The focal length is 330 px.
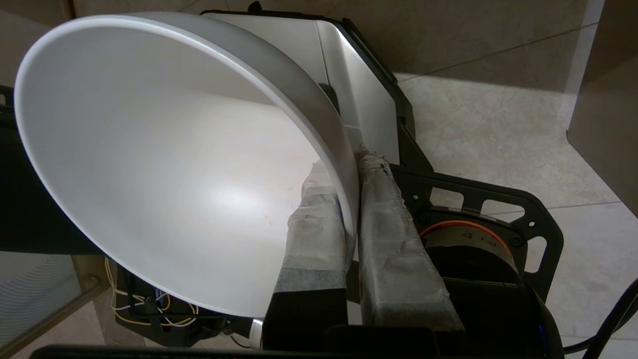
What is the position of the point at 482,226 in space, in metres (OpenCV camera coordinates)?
(0.140, 0.040, 0.278)

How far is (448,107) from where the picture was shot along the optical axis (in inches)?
26.57

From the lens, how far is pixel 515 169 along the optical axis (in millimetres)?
668

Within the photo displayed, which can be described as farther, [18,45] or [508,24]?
[18,45]

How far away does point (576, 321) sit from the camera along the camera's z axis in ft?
2.428

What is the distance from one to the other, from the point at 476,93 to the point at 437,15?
0.167 m

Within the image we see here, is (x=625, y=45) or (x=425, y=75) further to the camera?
(x=425, y=75)

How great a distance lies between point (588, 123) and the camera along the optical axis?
1.580 feet

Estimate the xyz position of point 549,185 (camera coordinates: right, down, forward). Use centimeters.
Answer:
(46.7, 1.2, 65.4)

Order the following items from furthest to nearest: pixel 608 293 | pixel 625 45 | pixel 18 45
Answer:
pixel 18 45 > pixel 608 293 > pixel 625 45

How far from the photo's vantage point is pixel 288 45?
51.0cm

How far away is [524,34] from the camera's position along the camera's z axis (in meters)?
0.577

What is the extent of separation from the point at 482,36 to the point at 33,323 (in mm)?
1726

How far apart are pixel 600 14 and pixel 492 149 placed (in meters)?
0.272

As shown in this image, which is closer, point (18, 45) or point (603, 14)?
point (603, 14)

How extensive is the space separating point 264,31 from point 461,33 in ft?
1.222

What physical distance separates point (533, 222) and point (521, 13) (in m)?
0.469

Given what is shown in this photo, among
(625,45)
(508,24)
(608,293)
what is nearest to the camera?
(625,45)

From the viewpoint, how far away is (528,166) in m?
0.655

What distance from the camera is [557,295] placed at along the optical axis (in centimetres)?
73.8

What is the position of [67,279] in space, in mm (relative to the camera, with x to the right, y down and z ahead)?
(-1002, 398, 1298)

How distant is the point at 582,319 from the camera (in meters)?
0.732

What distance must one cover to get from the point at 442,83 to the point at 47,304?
1583 mm
